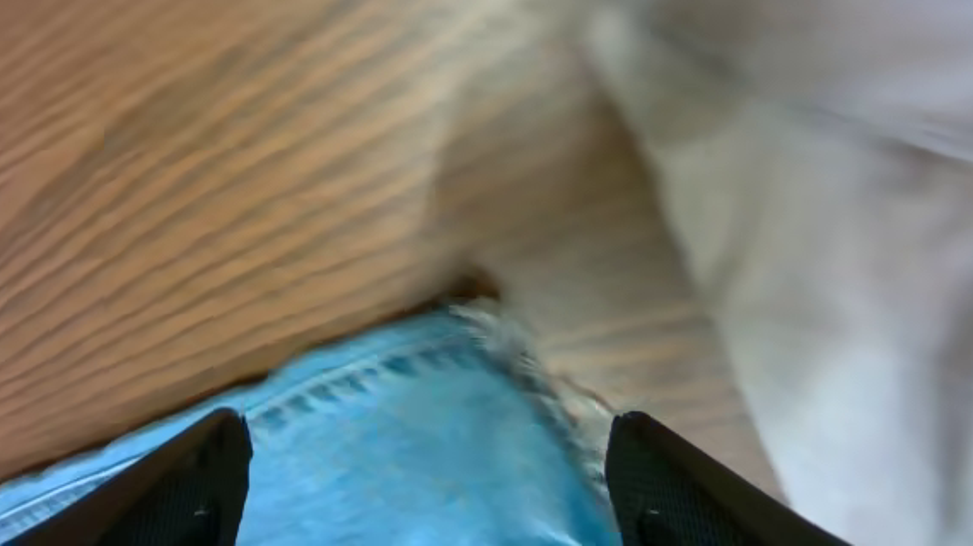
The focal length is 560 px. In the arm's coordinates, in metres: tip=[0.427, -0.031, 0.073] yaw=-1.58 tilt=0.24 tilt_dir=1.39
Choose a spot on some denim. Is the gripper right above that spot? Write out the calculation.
Denim: at (410, 453)
Going straight down, the gripper lands at: (489, 257)
Offset right in the image ≈ -0.025 m
Offset up in the image ≈ -0.082 m
Image right, in the arm's axes = (cos(yaw), sin(yaw)) = (cos(-1.58), sin(-1.58)) = (-0.009, -1.000)
Image up, in the arm's axes = (-sin(yaw), cos(yaw)) = (1.000, -0.009)
Move = offset right · image right + offset up · image up = -0.025 · (-0.009, -1.000) + (-0.082) · (1.000, -0.009) = (-0.082, 0.026) m
Target = tip + move = (0.427, -0.031) + (-0.082, 0.026) = (0.345, -0.005) m
Length of the move = √((-0.082)² + 0.026²) = 0.086 m
Lined up (within 0.02 m)? 0.086 ≥ 0.02, so no
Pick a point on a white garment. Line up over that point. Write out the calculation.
White garment: at (786, 41)
Going straight down, the gripper lands at: (489, 257)
Offset right in the image ≈ 0.066 m
Offset up in the image ≈ 0.062 m
Image right, in the arm's axes = (cos(yaw), sin(yaw)) = (cos(-1.58), sin(-1.58)) = (-0.009, -1.000)
Image up, in the arm's axes = (-sin(yaw), cos(yaw)) = (1.000, -0.009)
Move = offset right · image right + offset up · image up = 0.066 · (-0.009, -1.000) + 0.062 · (1.000, -0.009) = (0.061, -0.067) m
Target = tip + move = (0.427, -0.031) + (0.061, -0.067) = (0.488, -0.098) m
Length of the move = √(0.061² + (-0.067)²) = 0.091 m
Lined up before moving (within 0.02 m)? 0.091 ≥ 0.02, so no
